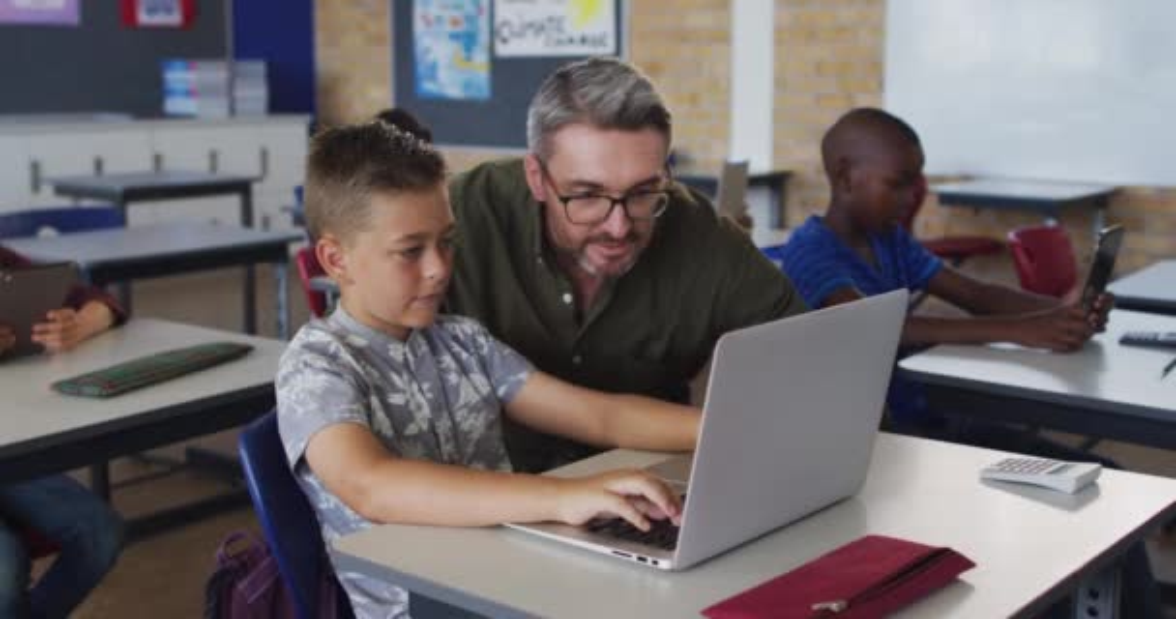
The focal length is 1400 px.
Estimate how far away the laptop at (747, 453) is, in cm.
136.1
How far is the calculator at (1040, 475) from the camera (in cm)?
165.9
